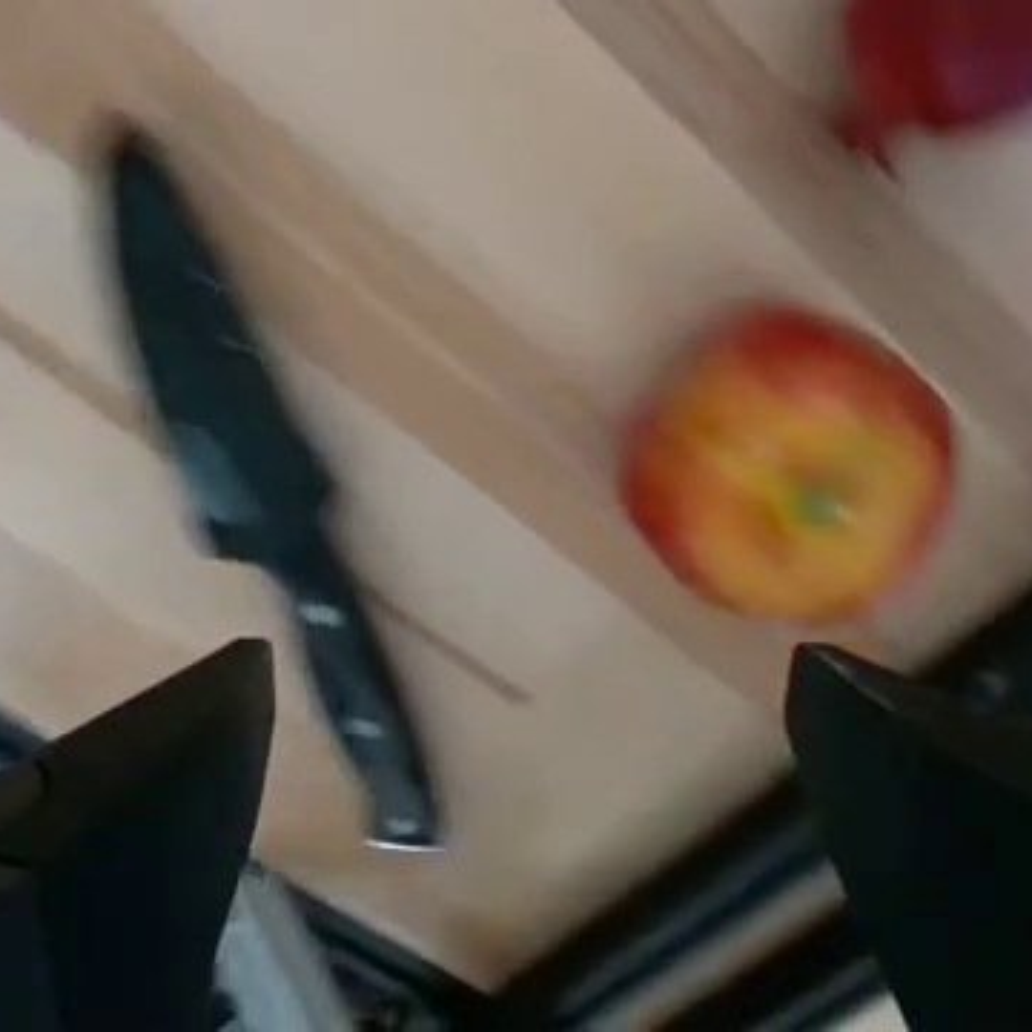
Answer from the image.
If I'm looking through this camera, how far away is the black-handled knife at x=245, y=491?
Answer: 8.3 inches
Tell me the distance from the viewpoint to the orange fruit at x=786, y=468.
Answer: 6.5 inches
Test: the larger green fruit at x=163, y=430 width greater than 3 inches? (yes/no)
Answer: I don't see a larger green fruit.
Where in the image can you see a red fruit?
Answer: x=961, y=58
